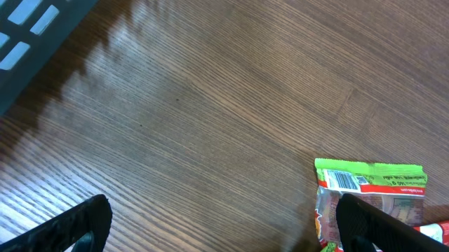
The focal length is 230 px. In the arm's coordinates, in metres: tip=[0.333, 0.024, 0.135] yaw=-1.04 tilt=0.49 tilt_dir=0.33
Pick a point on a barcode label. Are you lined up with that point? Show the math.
Barcode label: pixel (340, 179)
Spot straight below the gripper: (209, 161)
Gap right in the image ≈ 0.146 m
Gap up in the image ≈ -0.021 m
Image right, in the arm's axes = (cos(yaw), sin(yaw)) = (cos(-1.04), sin(-1.04)) = (0.506, -0.862)
Image up, in the arm's axes = (-sin(yaw), cos(yaw)) = (0.862, 0.506)
Move = gap right × image right + gap up × image up = 0.146 × (0.506, -0.862) + (-0.021) × (0.862, 0.506) = (0.056, -0.136) m
Target = tip + move = (0.333, 0.024) + (0.056, -0.136) = (0.389, -0.112) m
Length of the move = √(0.056² + (-0.136)²) = 0.147 m
Lined up (within 0.02 m)? 0.147 ≥ 0.02, so no
